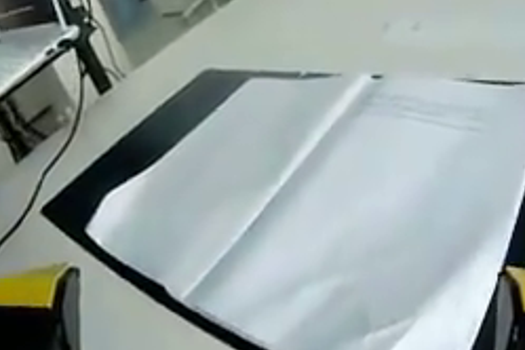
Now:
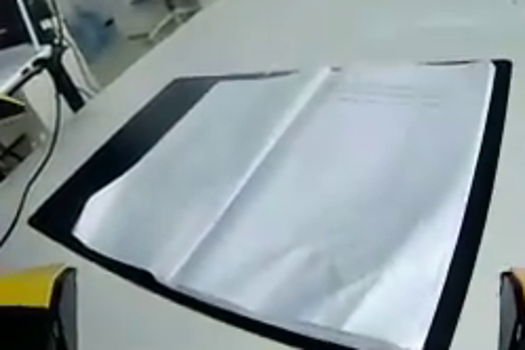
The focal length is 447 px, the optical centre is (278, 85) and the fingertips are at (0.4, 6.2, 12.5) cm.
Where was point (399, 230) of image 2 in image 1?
[435, 273]
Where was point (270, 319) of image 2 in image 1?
out of view
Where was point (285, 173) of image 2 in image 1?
[316, 190]
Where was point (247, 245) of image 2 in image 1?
[270, 269]
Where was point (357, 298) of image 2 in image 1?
[385, 346]
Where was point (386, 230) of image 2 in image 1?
[421, 271]
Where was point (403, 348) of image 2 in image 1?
out of view
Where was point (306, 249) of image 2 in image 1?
[333, 282]
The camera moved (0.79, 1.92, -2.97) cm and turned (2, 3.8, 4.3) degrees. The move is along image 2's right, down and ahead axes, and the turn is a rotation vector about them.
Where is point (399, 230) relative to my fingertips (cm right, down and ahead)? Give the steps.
In image 1: (435, 273)
Lens distortion: too large to triangulate
Depth by eye: about 27.4 cm
Right of the camera: about 8.0 cm
Down from the camera: about 9.5 cm
Offset = (right, down, depth) - fingertips = (8.0, 9.5, 27.4) - (0.4, 6.2, 12.5) = (7.6, 3.3, 14.9) cm
Would closing now pinch that exact spot? no
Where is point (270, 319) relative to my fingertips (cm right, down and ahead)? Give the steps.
In image 1: out of view, so can't triangulate
Depth by eye: about 25.6 cm
Right of the camera: about -0.5 cm
Down from the camera: about 14.8 cm
Offset = (right, down, depth) - fingertips = (-0.5, 14.8, 25.6) - (0.4, 6.2, 12.5) = (-0.9, 8.6, 13.1) cm
Would closing now pinch that exact spot? no
